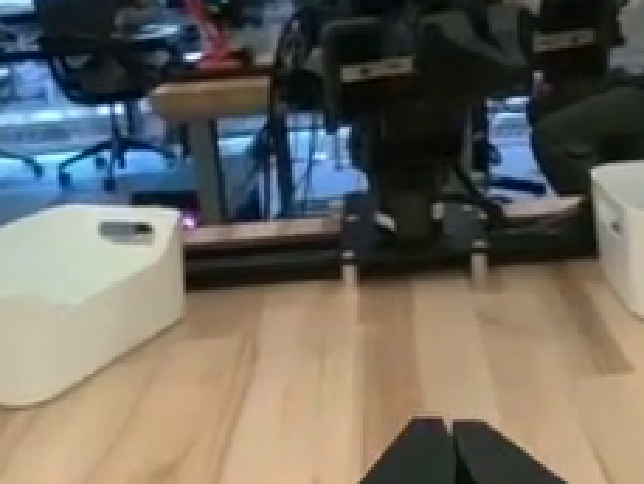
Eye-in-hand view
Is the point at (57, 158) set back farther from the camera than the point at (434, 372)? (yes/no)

yes

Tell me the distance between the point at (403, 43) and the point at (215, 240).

32.1 centimetres

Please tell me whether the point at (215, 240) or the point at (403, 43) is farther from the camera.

the point at (215, 240)

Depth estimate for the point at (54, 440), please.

55.5 centimetres

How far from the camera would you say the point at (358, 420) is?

53.6 centimetres

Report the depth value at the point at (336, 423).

53.5 centimetres

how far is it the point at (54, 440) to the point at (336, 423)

17.2 centimetres

